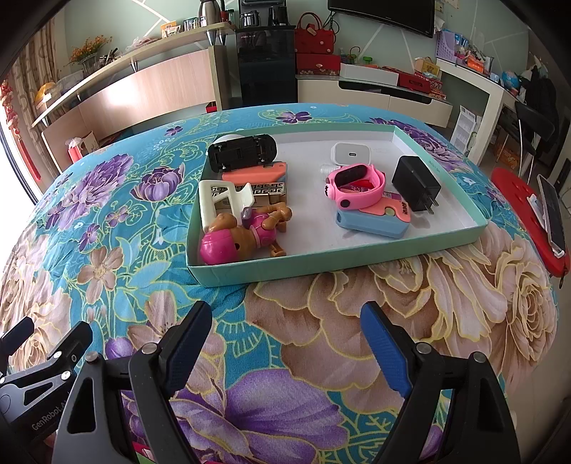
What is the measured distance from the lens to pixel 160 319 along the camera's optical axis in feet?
0.474

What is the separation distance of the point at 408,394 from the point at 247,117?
17.63 inches

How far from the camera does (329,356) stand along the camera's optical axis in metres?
0.128

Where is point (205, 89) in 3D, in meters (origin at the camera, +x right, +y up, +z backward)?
(-0.512, 1.008, -1.075)

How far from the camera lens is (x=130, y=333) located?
0.443ft

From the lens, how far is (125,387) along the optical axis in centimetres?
5.3

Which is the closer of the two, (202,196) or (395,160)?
(202,196)

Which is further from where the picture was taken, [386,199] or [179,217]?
[179,217]

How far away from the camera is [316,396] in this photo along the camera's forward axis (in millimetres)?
112

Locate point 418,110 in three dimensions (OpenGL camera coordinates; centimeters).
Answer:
(98.6, 100.1, -116.2)

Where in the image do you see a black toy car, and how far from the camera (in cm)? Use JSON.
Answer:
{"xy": [242, 151], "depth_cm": 21.3}

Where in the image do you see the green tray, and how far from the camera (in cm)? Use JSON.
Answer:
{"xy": [343, 255], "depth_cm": 15.0}

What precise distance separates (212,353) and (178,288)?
0.063 m

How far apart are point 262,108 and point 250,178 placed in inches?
11.14

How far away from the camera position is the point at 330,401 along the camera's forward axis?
0.360 ft

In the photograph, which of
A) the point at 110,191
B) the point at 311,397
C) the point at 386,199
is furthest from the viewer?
the point at 110,191

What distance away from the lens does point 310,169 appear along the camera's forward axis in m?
0.251

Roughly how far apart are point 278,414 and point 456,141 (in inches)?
76.24

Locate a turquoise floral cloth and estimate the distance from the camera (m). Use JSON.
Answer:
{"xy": [106, 228], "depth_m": 0.211}

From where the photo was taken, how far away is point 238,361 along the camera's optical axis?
0.128 meters
